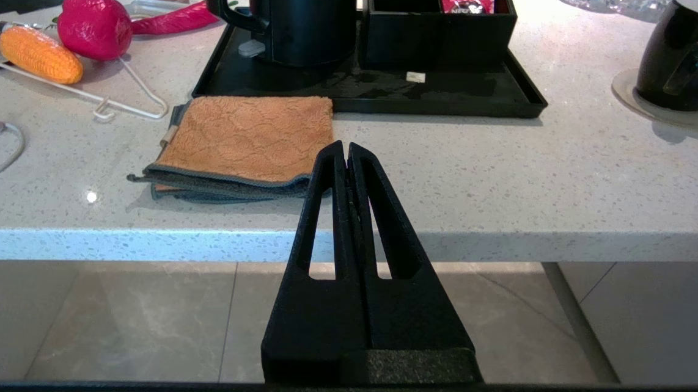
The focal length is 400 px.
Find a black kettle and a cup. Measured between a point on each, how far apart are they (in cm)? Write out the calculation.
Black kettle: at (301, 18), depth ≈ 43.5 cm
Cup: at (670, 66), depth ≈ 39.4 cm
Offset across the image ≈ 37.1 cm
Depth offset = 43.5 - 39.4 = 4.1 cm
Total distance = sqrt(offset across the image^2 + depth offset^2) = sqrt(37.1^2 + 4.1^2) = 37.3 cm
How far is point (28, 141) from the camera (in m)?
0.370
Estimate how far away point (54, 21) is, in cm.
58.2
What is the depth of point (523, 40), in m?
0.550
